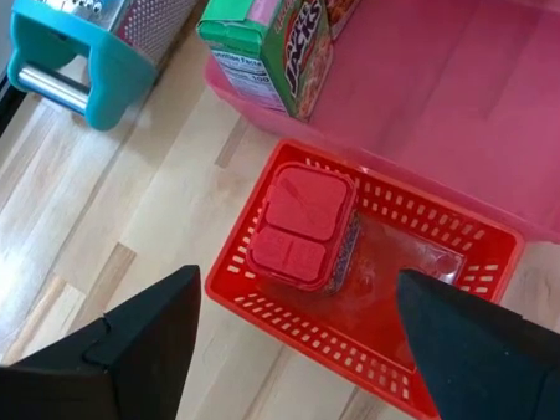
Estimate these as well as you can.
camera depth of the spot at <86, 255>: 33.9 cm
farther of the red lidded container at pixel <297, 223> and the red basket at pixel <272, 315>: The red basket
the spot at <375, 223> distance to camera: 29.0 cm
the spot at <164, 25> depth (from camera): 33.1 cm
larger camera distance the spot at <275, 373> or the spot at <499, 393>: The spot at <275, 373>
